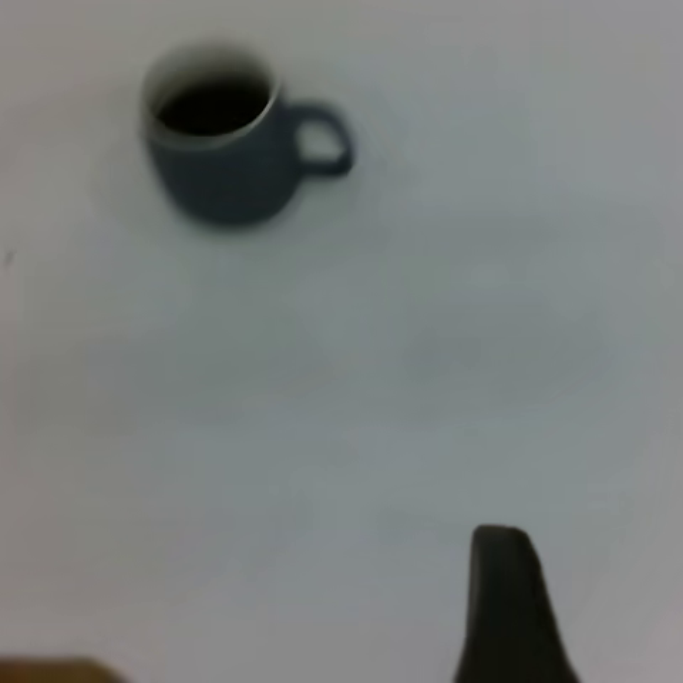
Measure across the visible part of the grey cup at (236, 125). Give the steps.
Physical size ≈ 11.2 cm
Edge pixels: (192, 48), (283, 207)
Size in pixels = sqrt((283 - 192)^2 + (207 - 48)^2) = 183 px
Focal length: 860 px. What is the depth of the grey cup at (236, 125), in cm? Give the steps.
Distance = focal length * physical size / size in pixels = 860 * 11.2 / 183 = 52.6 cm
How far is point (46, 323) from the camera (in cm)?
52.4
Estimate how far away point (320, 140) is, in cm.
58.0
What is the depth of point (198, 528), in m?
0.467
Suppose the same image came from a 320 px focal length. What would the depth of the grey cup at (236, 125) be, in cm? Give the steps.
Distance = focal length * physical size / size in pixels = 320 * 11.2 / 183 = 19.6 cm
